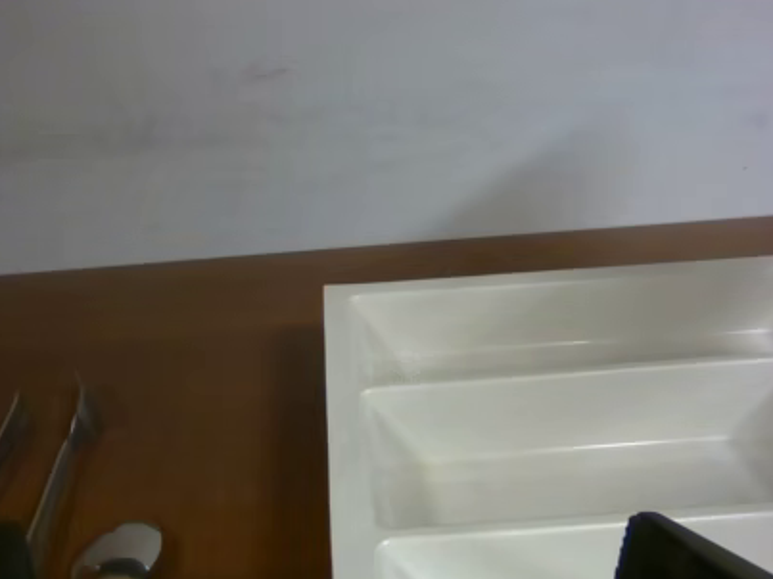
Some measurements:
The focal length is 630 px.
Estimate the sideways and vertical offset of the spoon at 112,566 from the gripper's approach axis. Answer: You'd move 106mm to the left and 164mm down.
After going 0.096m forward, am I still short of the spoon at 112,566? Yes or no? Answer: yes
